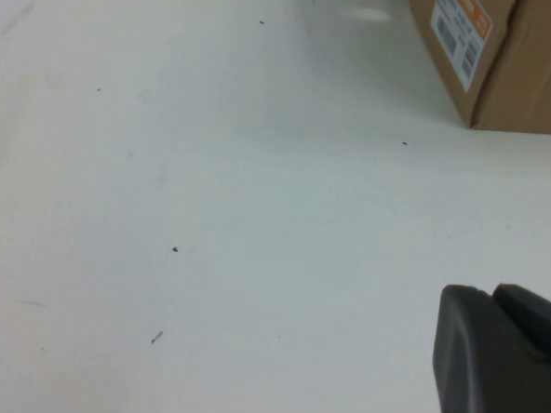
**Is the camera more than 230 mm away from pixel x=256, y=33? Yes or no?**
yes

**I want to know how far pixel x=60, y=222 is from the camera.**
278 mm

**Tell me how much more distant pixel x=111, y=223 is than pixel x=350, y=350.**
43 mm

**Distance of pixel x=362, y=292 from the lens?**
262 mm

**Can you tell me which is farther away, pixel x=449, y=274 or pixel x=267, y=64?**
pixel x=267, y=64

